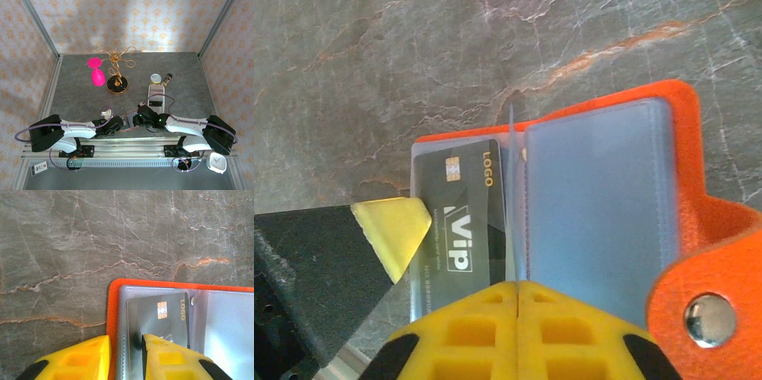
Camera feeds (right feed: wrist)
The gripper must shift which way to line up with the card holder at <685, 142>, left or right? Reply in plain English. To grasp the card holder at <685, 142>, the jaws have to slide right.
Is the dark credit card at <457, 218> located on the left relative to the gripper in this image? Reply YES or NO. YES
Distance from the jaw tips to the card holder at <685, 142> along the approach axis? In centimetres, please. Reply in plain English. The along-axis distance from the fingertips to the card holder at <685, 142> works out to 3.1 centimetres.
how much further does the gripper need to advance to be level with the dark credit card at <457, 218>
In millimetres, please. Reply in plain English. The forward distance from the fingertips along the tool axis to the dark credit card at <457, 218> is 59 millimetres.
